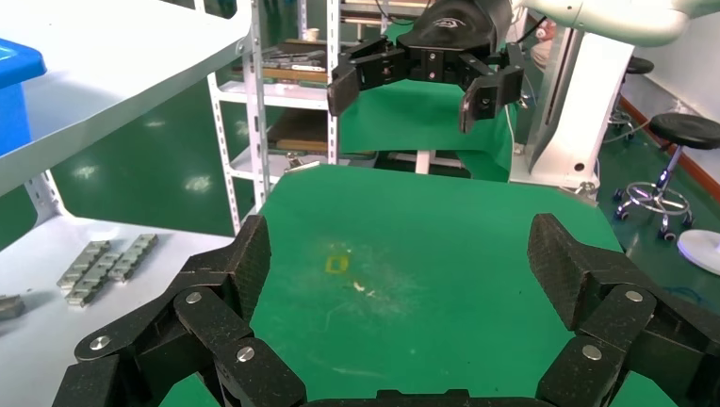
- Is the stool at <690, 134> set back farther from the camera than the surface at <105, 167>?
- No.
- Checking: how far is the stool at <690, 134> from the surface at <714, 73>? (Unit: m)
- Approx. 1.006 meters.
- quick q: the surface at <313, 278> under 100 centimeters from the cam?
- Yes.
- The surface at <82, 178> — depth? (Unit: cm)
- Approx. 233.0 centimeters.
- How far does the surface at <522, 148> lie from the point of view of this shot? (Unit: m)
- Approx. 2.086 meters.
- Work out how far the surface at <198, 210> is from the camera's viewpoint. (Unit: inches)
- Approx. 84.1 inches.
